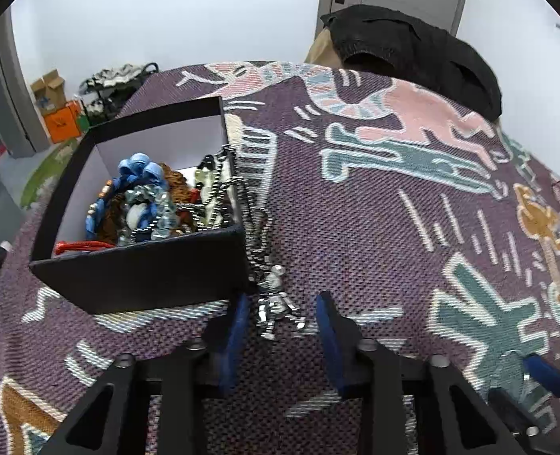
Checking: how far is the spot at (229,352) from my camera right now?
a) 8 cm
b) 4 cm
a) 8 cm
the depth at the black box seen at (138,272)?
a) 24 cm
b) 17 cm
c) 9 cm
d) 12 cm
c) 9 cm
What's the range from the camera to the black garment seen at (410,52)?
a) 10 cm
b) 38 cm
c) 20 cm
b) 38 cm
